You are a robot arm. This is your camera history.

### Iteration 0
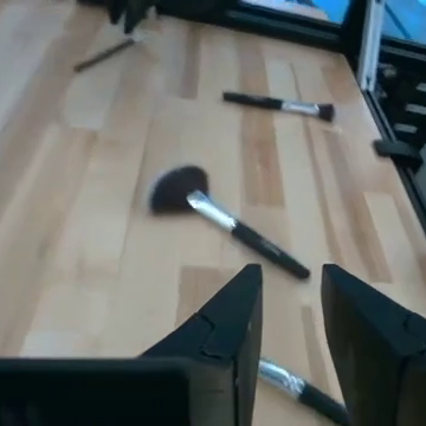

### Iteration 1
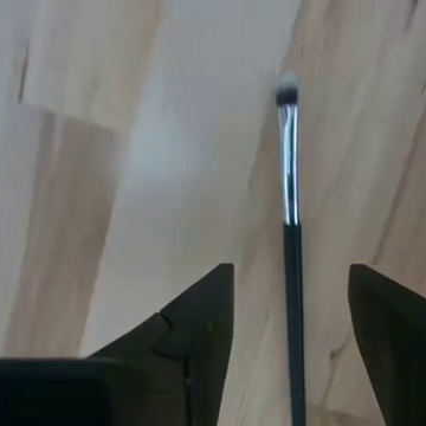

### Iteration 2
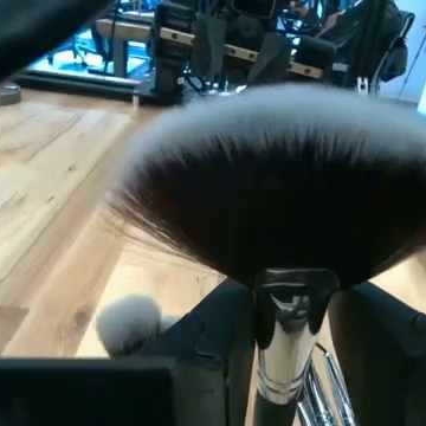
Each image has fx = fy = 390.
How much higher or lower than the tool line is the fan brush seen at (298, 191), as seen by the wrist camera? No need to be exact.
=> 0.03 metres up
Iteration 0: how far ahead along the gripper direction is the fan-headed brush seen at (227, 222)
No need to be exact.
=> around 0.20 metres
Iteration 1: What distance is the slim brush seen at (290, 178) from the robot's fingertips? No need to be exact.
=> around 0.04 metres
